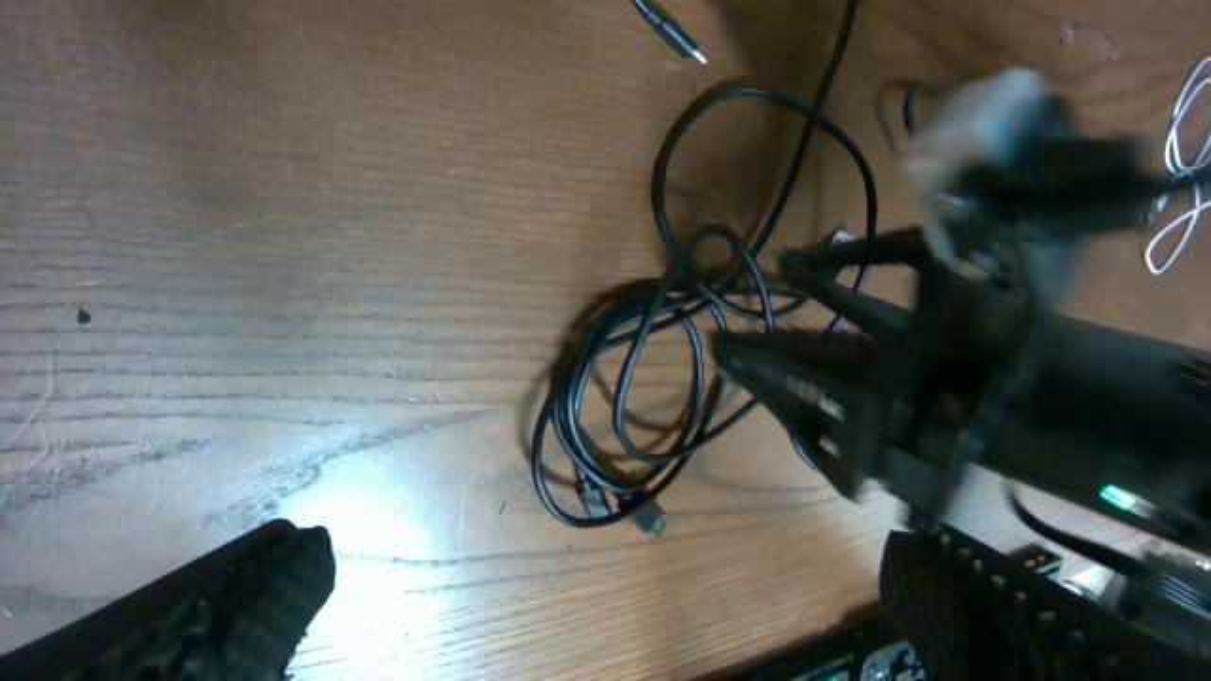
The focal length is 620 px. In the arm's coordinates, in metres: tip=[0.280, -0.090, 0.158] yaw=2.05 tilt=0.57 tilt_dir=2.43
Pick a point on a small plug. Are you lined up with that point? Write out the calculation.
Small plug: pixel (678, 40)
Where the gripper would land: (382, 330)
Offset right in the picture ≈ 0.130 m
Offset up in the picture ≈ 0.116 m
Picture right, in the arm's axes = (cos(yaw), sin(yaw)) = (cos(2.05), sin(2.05)) = (-0.461, 0.887)
Picture up, in the arm's axes = (-sin(yaw), cos(yaw)) = (-0.887, -0.461)
Move = offset right × picture right + offset up × picture up = 0.130 × (-0.461, 0.887) + 0.116 × (-0.887, -0.461) = (-0.163, 0.062) m
Goal = tip + move = (0.280, -0.090) + (-0.163, 0.062) = (0.117, -0.028) m
Distance to move = √((-0.163)² + 0.062²) = 0.174 m
Lined up (within 0.02 m)? 0.174 ≥ 0.02, so no
